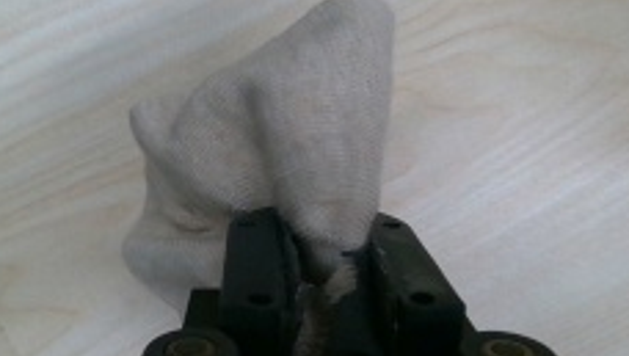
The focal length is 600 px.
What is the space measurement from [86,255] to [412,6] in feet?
0.404

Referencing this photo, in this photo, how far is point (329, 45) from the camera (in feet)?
0.353

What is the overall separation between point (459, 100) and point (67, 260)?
0.425 feet

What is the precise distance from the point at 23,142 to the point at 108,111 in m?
0.027

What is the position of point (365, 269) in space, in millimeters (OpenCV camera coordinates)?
(9, 16, 104)

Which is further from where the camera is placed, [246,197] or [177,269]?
[177,269]

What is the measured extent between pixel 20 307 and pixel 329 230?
120 mm

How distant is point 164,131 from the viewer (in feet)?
0.439

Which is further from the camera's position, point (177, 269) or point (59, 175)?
point (59, 175)

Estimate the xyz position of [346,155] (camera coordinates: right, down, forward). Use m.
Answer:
(0.005, -0.004, 0.107)

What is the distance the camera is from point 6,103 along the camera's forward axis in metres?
0.171

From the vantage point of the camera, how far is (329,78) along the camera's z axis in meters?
0.106

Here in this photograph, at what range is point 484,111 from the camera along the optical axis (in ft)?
0.625

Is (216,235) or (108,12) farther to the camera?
(108,12)

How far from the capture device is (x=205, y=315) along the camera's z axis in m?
0.087

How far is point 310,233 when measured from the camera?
0.349 ft

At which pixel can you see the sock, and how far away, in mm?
(285, 158), 109 mm

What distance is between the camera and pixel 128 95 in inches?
6.92
